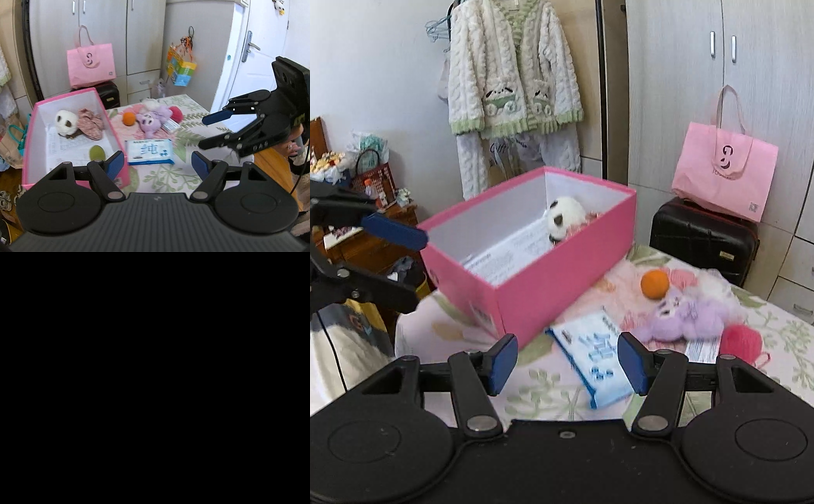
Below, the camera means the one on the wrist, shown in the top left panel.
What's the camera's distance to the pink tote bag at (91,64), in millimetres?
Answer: approx. 821 mm
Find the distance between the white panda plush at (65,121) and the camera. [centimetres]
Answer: approx. 34.8 cm
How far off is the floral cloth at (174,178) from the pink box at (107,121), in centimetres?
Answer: approx. 20.2 cm
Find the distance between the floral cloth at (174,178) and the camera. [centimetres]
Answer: approx. 32.0 cm
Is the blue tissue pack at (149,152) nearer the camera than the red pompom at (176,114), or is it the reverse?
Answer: the blue tissue pack
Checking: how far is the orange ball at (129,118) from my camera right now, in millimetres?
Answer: approx. 439 mm
